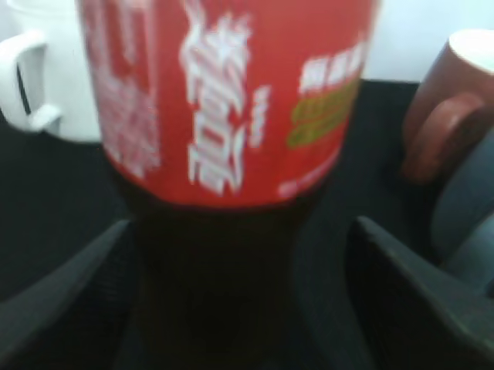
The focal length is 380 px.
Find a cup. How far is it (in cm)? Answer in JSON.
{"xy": [450, 116], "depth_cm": 20.8}
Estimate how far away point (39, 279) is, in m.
0.175
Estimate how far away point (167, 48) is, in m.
0.061
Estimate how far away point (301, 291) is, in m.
0.182
